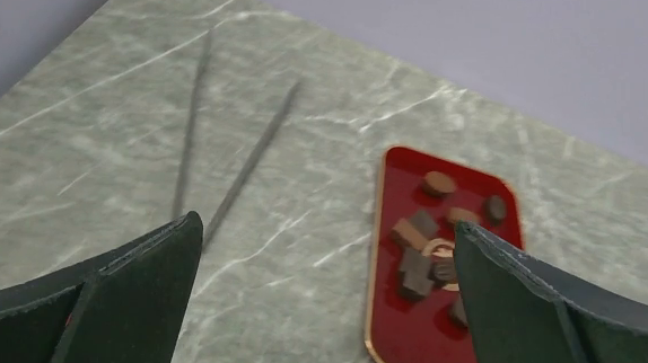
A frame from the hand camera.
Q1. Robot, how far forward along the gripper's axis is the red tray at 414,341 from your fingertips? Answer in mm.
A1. 51 millimeters

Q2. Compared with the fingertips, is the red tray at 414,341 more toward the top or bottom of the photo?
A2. Bottom

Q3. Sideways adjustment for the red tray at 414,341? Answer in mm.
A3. Right by 66 millimeters

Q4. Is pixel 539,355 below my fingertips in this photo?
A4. Yes

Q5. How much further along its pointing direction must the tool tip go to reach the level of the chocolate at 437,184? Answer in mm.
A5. 213 millimeters

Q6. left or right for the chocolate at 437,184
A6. Right

